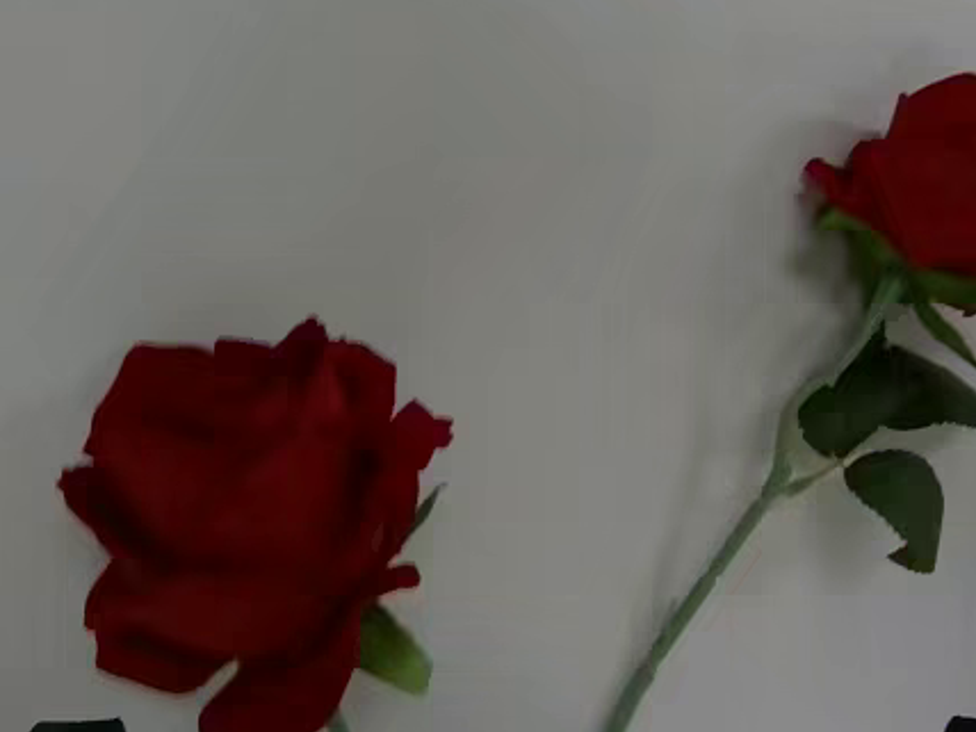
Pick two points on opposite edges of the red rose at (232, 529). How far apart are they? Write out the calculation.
Actual size ≈ 8.8 cm
Opposite edges: (135, 680), (355, 342)
Apparent size = √((355 − 135)² + (680 − 342)²) = 403 px
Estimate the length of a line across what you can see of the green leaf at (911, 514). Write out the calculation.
Actual size ≈ 3.8 cm
Opposite edges: (876, 454), (936, 556)
Apparent size = √((936 − 876)² + (556 − 454)²) = 118 px
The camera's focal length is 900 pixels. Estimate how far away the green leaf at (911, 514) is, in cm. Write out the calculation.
Distance from the camera = focal length × actual size / apparent size = 900 × 3.8 / 118 = 29.0 cm
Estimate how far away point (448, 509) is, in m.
0.261
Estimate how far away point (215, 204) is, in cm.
22.8
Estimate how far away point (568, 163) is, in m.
0.276
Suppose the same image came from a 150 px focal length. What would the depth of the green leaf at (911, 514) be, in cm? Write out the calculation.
Distance from the camera = focal length × actual size / apparent size = 150 × 3.8 / 118 = 4.8 cm
